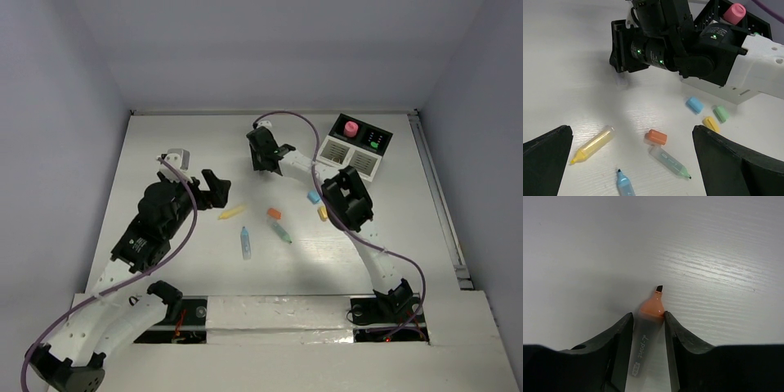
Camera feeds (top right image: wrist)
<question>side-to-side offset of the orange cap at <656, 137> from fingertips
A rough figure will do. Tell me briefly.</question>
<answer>Just about 0.04 meters to the right.</answer>
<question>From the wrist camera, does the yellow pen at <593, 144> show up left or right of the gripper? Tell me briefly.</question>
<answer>My answer: left.</answer>
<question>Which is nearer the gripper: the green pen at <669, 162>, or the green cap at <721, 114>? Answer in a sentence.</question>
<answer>Go with the green pen.</answer>
